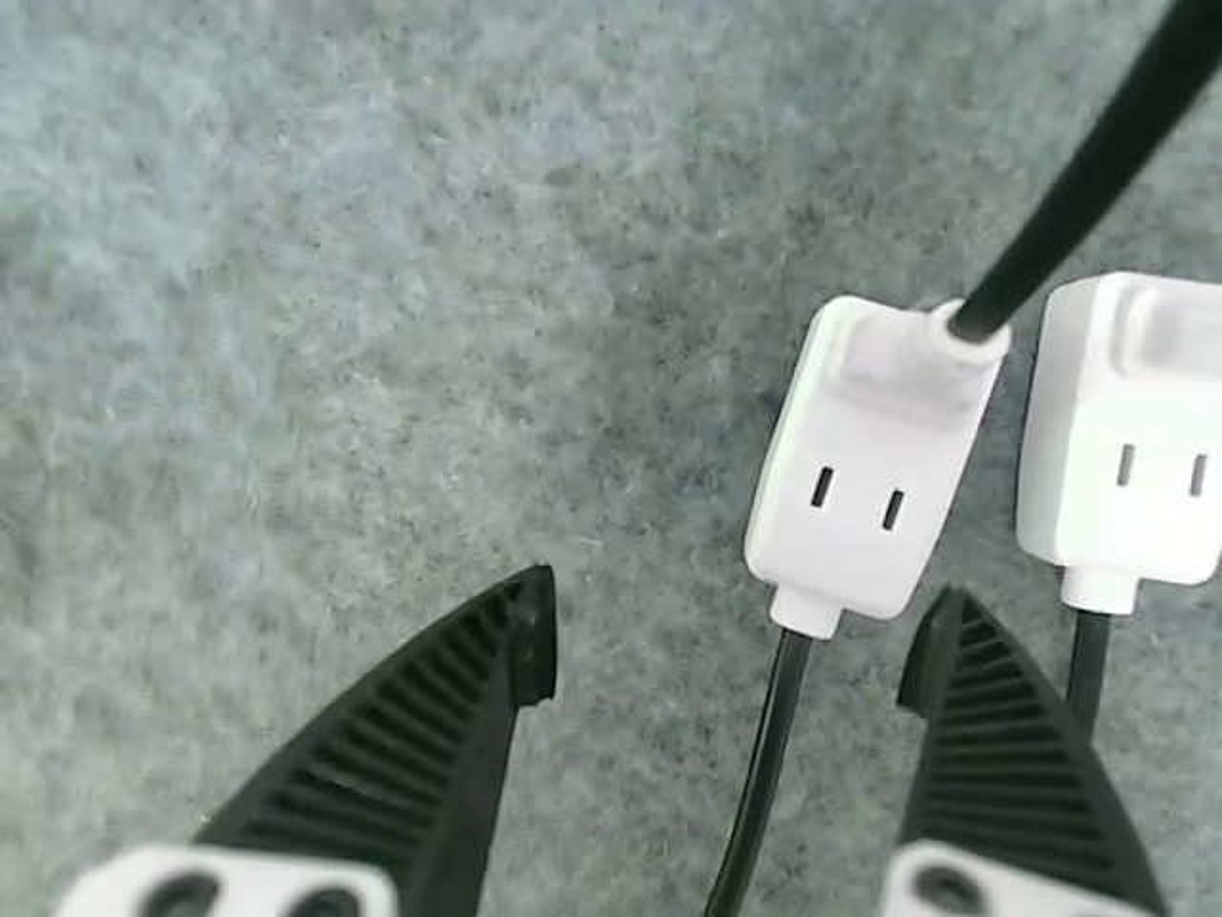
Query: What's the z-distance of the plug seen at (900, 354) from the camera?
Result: approx. 123mm
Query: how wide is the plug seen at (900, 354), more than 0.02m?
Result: yes
